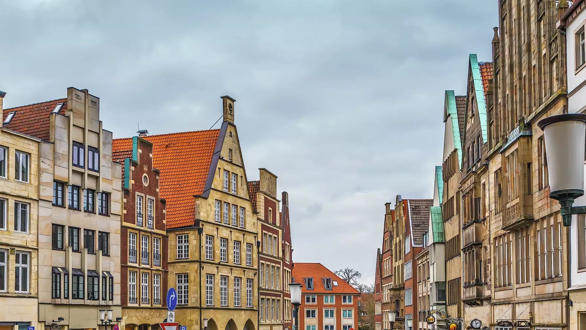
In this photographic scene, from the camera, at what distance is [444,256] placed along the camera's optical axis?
229 ft

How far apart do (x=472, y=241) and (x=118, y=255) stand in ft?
71.1

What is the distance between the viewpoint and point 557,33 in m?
33.9

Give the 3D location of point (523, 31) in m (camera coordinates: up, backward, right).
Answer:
(5.54, -39.68, 9.54)

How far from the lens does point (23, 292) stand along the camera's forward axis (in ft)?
157

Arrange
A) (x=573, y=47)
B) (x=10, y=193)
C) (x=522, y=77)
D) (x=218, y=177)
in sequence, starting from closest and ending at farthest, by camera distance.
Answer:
(x=573, y=47)
(x=522, y=77)
(x=10, y=193)
(x=218, y=177)

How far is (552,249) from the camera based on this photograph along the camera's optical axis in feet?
114

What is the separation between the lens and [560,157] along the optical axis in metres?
8.35

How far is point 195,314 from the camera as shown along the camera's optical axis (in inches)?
2725

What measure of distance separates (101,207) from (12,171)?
9.05 metres

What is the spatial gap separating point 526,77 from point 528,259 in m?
7.28

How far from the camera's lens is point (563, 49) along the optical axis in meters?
33.4

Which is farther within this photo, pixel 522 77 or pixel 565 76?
pixel 522 77

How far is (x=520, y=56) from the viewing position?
40047 millimetres

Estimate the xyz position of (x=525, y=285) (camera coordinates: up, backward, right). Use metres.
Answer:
(-4.84, -38.84, 9.36)

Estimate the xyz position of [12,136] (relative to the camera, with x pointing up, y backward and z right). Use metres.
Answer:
(1.45, -47.66, -14.37)

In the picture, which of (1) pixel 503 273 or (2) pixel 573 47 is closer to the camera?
(2) pixel 573 47

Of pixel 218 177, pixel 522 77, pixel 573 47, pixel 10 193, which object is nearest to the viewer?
pixel 573 47

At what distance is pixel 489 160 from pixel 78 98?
77.4 ft

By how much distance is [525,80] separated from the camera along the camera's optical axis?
38.8m

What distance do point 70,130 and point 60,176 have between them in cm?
286

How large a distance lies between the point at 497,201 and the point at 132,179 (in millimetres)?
26054

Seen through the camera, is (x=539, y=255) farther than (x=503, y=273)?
No
